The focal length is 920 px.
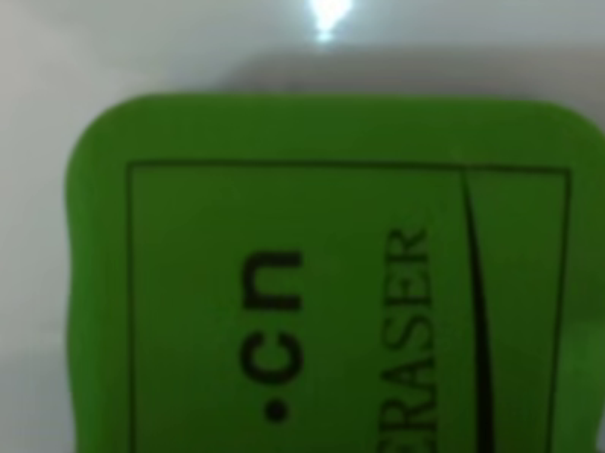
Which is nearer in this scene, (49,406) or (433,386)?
(433,386)

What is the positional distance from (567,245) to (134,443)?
4.4 cm

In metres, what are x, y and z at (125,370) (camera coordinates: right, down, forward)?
(-0.016, 0.013, 0.085)

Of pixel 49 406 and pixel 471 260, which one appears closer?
pixel 471 260

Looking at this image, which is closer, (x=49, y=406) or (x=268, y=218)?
(x=268, y=218)

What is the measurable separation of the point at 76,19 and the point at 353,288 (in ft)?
0.135

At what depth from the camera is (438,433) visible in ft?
0.282

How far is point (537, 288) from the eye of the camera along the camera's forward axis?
85 mm

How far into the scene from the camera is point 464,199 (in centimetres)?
8.3

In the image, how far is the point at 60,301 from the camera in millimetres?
107

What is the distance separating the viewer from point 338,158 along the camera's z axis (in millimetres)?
83

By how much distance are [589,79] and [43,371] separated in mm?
70

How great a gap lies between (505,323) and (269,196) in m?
0.025

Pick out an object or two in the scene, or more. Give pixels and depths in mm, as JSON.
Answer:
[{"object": "eraser", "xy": [342, 379], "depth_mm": 85}]

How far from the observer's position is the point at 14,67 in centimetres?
9.9

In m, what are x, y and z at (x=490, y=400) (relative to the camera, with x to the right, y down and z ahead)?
(0.018, 0.016, 0.086)

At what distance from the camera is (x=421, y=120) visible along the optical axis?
8.3cm

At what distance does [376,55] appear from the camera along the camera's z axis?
9.8cm
